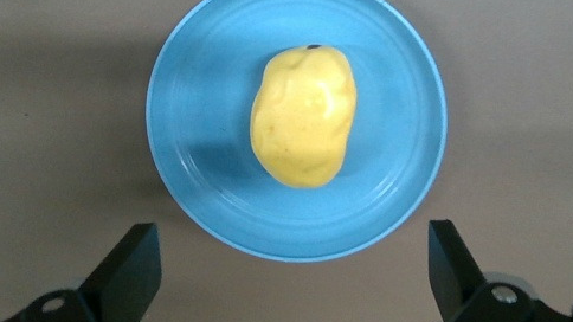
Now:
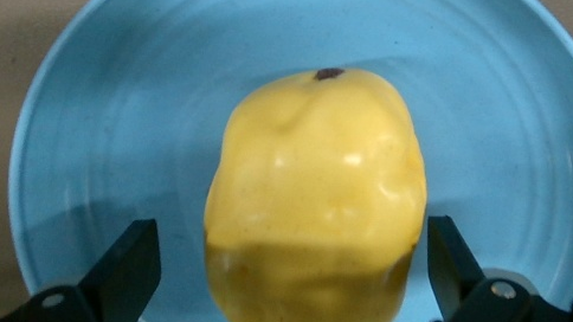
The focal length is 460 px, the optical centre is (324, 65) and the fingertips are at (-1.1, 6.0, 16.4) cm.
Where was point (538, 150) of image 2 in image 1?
[412, 96]
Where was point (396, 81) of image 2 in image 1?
[347, 53]
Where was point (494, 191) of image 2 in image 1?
[391, 114]
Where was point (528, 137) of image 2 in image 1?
[408, 90]
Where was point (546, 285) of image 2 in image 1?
[409, 162]
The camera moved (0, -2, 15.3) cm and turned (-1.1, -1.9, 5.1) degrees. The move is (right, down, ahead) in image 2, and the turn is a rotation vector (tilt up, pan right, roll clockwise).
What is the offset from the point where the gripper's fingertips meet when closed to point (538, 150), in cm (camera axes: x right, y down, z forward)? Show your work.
In image 1: (412, 96)
Lens distortion: small
Without the rotation = (412, 96) rotated by (1.1, 1.9, -5.1) degrees = (430, 79)
Shift in x = 430 - 538 = -108 px
Pixels from centre = 430 - 324 = 106 px
Depth = (focal length * move right - pixels from centre * move ahead) / shift = (460 * 0 - 106 * 15.3) / (-108) = (0 - 1621.8) / (-108) = -1621.8 / (-108) = 15.0 cm
Right of the camera = (x - centre x) * depth / focal length = (538 - 324) * 15.0 / 460 = 7.0 cm
Down from the camera = (y - centre y) * depth / focal length = (150 - 65) * 15.0 / 460 = 2.8 cm
Offset = (right, down, depth) - fingertips = (7.0, 2.8, 15.0) - (-1.1, 6.0, 16.4) = (8.1, -3.2, -1.4) cm
Between the fingers? no
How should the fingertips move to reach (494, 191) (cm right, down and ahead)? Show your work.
In image 1: (391, 114)
Lens distortion: small
Without the rotation = (391, 114) rotated by (1.1, 1.9, -5.1) degrees = (410, 98)
Shift in y = 98 - 191 = -93 px
Pixels from centre = 98 - 65 = 33 px
Depth = (focal length * move down - pixels from centre * move ahead) / shift = (460 * (-2) - 33 * 15.3) / (-93) = (-920 - 504.9) / (-93) = -1424.9 / (-93) = 15.3 cm
Right of the camera = (x - centre x) * depth / focal length = (494 - 324) * 15.3 / 460 = 5.7 cm
Down from the camera = (y - centre y) * depth / focal length = (191 - 65) * 15.3 / 460 = 4.2 cm
Offset = (right, down, depth) - fingertips = (5.7, 4.2, 15.3) - (-1.1, 6.0, 16.4) = (6.8, -1.8, -1.1) cm
Between the fingers? no
